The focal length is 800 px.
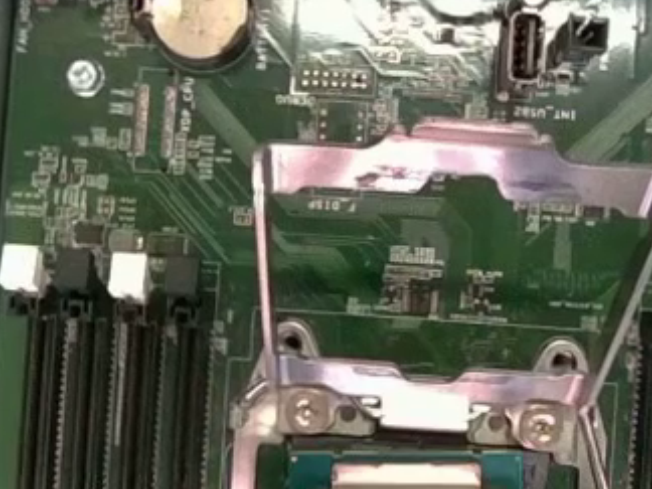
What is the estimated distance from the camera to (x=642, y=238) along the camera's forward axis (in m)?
0.164

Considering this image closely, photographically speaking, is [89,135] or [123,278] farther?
[89,135]

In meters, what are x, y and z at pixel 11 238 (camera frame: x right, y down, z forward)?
(-0.066, -0.001, 0.169)

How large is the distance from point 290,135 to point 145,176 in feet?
0.103

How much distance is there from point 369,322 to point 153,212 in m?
0.050

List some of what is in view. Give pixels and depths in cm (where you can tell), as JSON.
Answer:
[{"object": "load plate", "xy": [463, 178]}, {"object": "motherboard", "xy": [383, 7], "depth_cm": 16.7}, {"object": "open socket", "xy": [393, 461], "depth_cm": 15.4}]

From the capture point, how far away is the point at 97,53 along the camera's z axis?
0.557 feet

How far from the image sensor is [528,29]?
6.06 inches

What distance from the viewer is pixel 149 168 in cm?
16.8

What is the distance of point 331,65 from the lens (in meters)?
0.167

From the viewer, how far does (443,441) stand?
0.158 metres

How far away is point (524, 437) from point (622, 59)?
81 mm

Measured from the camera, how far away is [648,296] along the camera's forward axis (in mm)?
164

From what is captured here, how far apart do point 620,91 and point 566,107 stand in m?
0.012

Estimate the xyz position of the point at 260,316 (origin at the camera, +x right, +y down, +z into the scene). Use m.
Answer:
(-0.013, 0.015, 0.166)

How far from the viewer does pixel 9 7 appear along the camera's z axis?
169 mm
